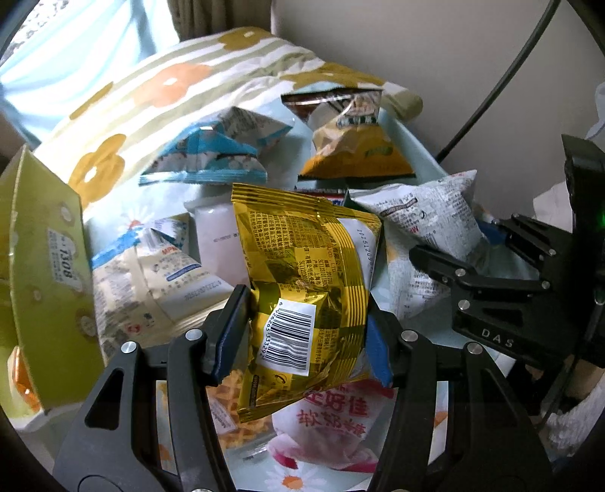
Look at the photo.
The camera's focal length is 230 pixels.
Prompt: What distance is pixel 325,386 from the camera at in mm? Format: JSON
Response: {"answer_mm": 91}

Prompt: How far does pixel 376,242 lie from the point of view of this shot in mm? Format: JSON
Response: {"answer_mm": 117}

Prompt: Is pixel 142,183 farther from the camera than pixel 271,361, or is it the other way around? Format: JSON
Response: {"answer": "pixel 142,183"}

